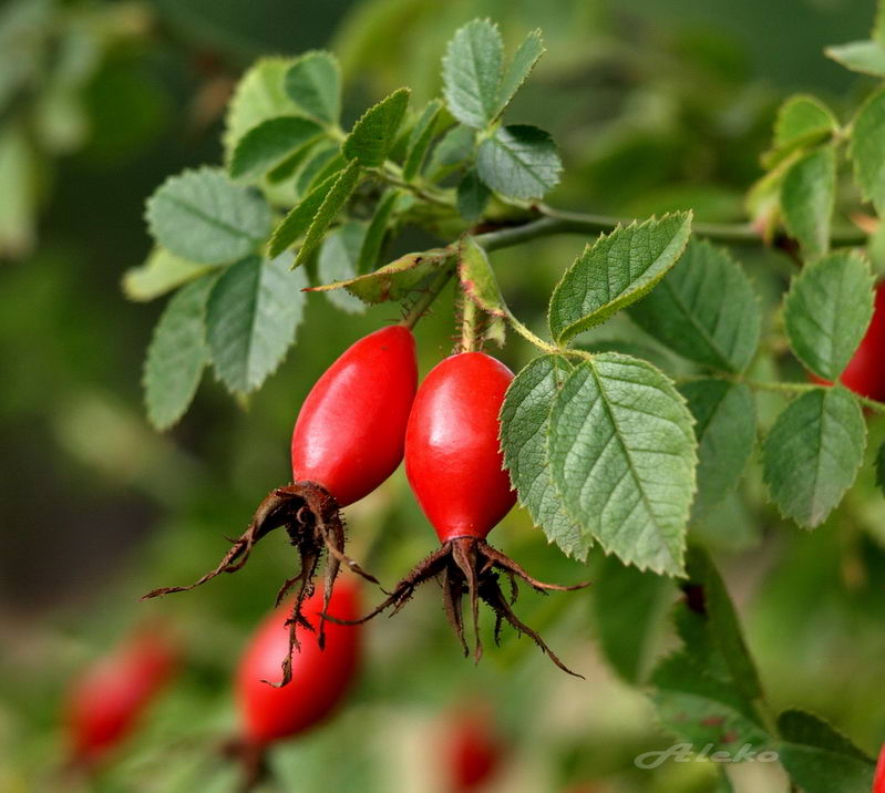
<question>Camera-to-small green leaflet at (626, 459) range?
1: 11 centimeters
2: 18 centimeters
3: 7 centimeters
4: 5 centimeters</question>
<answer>2</answer>
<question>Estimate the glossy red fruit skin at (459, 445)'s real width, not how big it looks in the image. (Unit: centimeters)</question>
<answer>1 centimeter</answer>
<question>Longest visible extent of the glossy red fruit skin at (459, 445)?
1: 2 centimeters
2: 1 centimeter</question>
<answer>1</answer>
